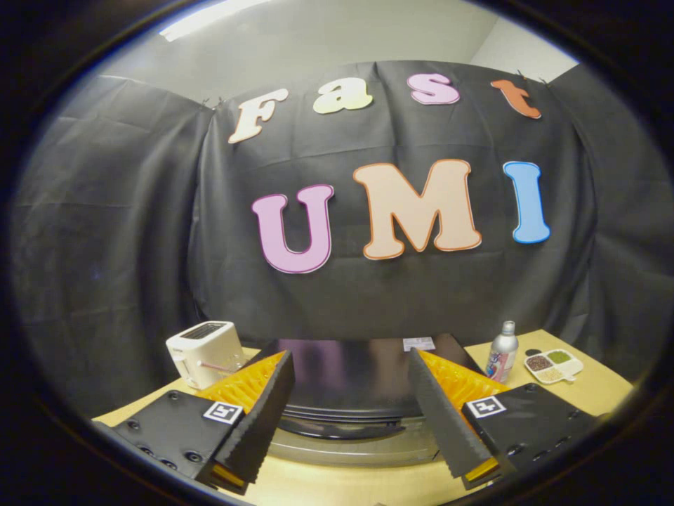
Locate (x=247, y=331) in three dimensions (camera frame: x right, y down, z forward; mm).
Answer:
(-351, 340, 794)

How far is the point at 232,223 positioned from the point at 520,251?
0.99 metres

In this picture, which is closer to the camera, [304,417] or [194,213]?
[304,417]

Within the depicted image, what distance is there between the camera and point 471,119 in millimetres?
554

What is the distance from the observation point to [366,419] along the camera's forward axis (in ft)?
0.55

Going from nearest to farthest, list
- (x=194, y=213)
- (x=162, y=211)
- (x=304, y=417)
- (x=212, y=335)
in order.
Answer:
(x=304, y=417) < (x=212, y=335) < (x=162, y=211) < (x=194, y=213)

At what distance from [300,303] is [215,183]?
66.4 centimetres

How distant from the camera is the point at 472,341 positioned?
22.85 inches

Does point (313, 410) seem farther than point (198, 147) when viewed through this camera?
No

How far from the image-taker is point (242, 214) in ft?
2.58

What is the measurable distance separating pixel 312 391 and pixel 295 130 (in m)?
0.88

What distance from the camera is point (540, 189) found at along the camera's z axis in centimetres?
48.7

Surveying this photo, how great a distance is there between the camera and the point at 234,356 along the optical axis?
1.769 feet

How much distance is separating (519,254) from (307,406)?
70.1 cm

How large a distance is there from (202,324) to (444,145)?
3.232 feet

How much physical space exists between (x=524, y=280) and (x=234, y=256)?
99.3 cm

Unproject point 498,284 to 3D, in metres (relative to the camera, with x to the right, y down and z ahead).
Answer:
(0.477, 0.105, 0.557)

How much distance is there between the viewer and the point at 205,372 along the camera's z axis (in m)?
0.39

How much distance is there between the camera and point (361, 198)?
65.0 centimetres

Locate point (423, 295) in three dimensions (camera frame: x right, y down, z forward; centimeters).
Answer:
(24.5, 13.9, 61.5)

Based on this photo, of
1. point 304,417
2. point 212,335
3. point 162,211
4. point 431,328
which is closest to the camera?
point 304,417

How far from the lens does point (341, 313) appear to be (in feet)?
2.25

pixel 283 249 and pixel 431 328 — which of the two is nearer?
pixel 431 328
